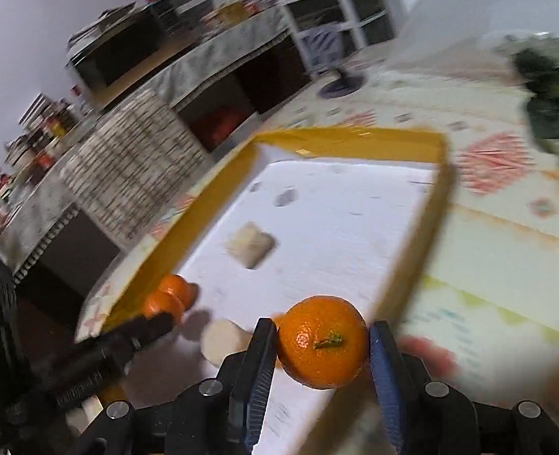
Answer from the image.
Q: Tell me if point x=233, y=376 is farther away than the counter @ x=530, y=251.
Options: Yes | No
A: No
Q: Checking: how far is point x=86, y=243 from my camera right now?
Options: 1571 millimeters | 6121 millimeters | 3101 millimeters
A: 1571 millimeters
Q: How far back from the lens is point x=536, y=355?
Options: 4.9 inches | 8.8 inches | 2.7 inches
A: 4.9 inches
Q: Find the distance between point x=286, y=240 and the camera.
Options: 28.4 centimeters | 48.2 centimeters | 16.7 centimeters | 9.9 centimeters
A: 28.4 centimeters
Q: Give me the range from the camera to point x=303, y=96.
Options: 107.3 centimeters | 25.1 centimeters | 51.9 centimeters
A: 51.9 centimeters
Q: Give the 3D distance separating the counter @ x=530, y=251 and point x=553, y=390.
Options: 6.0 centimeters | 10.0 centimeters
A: 10.0 centimeters
